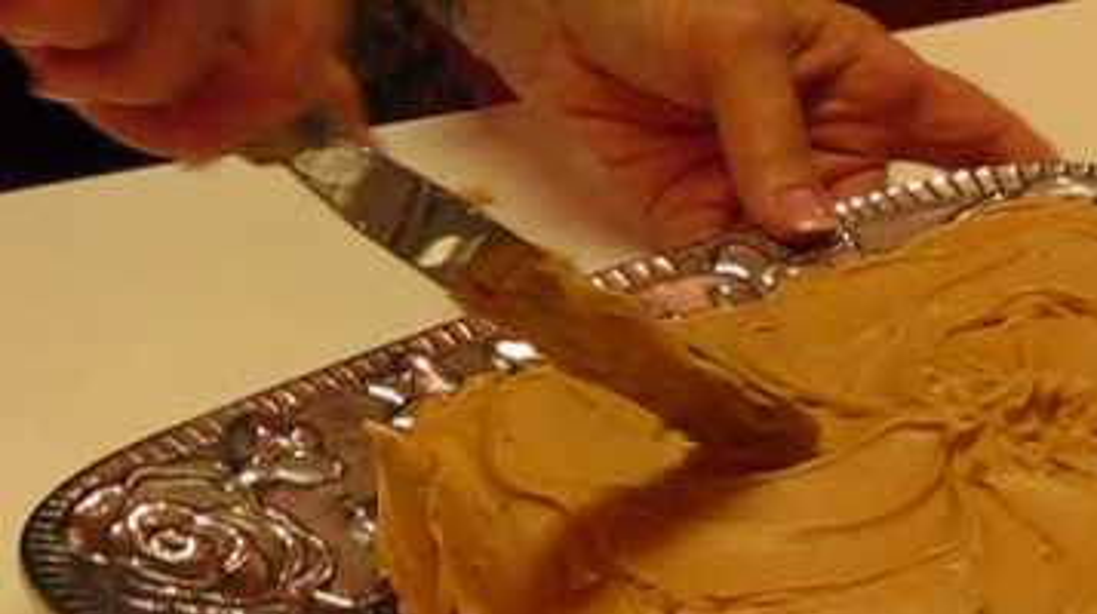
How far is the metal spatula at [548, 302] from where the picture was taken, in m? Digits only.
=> 1.009
